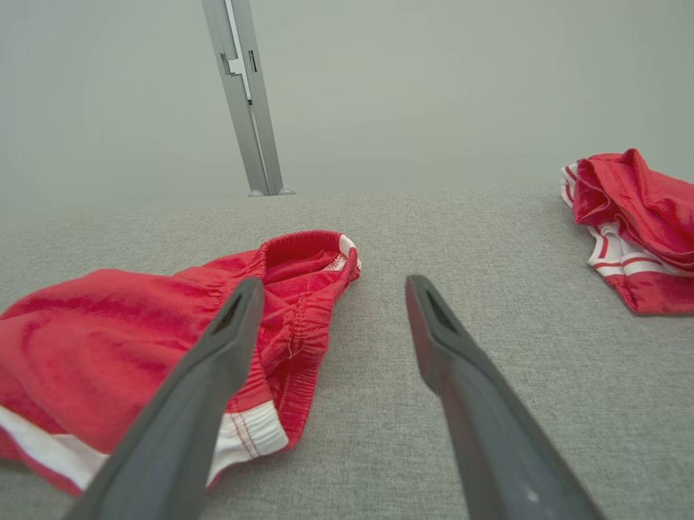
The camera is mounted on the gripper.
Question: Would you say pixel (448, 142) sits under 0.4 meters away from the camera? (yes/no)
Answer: No.

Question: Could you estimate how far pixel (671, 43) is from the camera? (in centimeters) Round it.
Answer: About 59 centimeters.

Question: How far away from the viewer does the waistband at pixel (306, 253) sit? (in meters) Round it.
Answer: Its depth is about 0.27 meters.

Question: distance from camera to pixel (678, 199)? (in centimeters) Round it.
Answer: Somewhere near 26 centimeters.

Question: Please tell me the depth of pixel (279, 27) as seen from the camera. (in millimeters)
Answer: That's 586 millimeters.

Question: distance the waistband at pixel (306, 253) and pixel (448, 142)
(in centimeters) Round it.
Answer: I get 52 centimeters.

